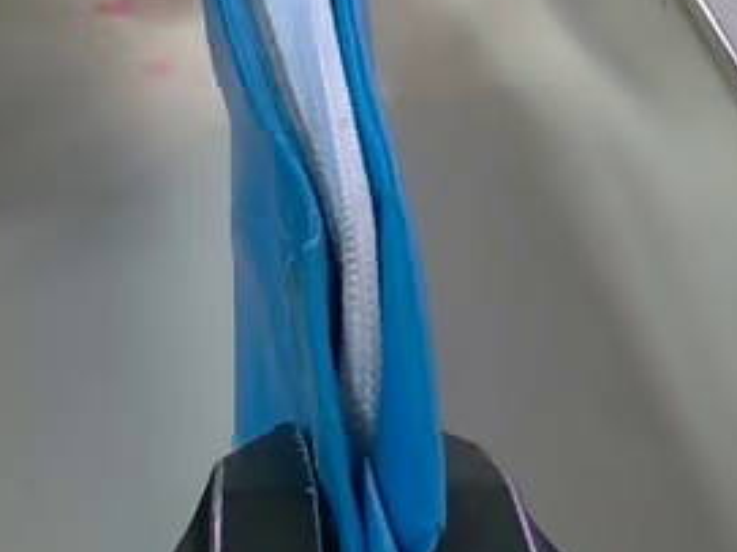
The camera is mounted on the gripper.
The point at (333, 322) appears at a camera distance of 8 centimeters.
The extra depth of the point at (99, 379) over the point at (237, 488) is 10 centimeters.
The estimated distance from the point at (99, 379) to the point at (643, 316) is 9 centimeters.
